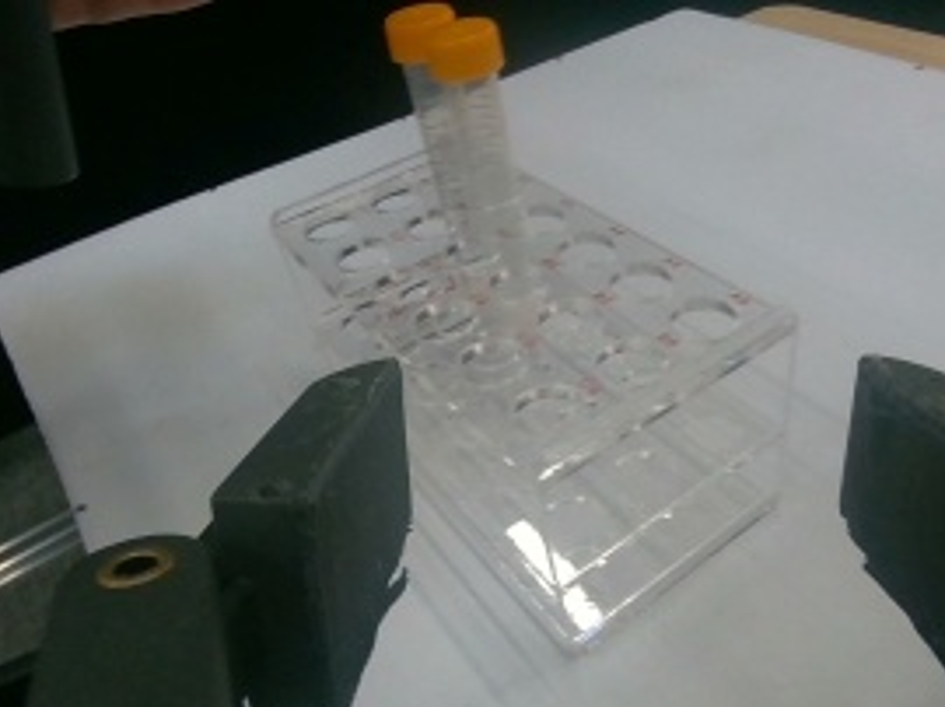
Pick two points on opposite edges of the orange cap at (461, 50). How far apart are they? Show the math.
Actual size ≈ 2.0 cm
Endpoints: (428, 50), (502, 50)
Apparent size = 502 - 428 = 74 px
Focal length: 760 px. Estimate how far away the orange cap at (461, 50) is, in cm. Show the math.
Depth = focal length × actual size / apparent size = 760 × 2.0 / 74 = 20.5 cm
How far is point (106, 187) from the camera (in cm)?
83.0
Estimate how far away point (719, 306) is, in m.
0.19
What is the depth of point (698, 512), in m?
0.23
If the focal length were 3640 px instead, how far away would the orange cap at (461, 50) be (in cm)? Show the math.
Depth = focal length × actual size / apparent size = 3640 × 2.0 / 74 = 98.4 cm
